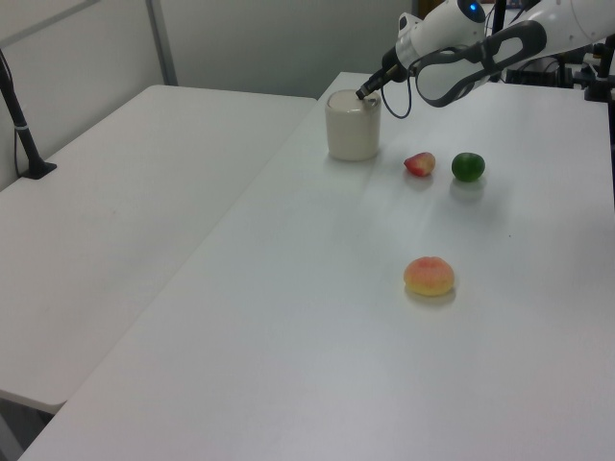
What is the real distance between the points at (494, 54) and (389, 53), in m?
0.297
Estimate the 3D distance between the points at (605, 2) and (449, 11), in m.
0.290
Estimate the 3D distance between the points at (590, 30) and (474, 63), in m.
0.191
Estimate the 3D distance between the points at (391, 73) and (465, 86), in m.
0.230
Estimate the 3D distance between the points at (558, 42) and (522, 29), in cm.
6.5
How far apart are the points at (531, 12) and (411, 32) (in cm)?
27.4
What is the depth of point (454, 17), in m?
1.118
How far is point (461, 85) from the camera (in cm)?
108.9
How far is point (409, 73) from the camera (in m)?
1.268
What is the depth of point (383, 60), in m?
1.287
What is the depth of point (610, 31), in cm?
95.3
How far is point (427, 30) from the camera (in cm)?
116.7
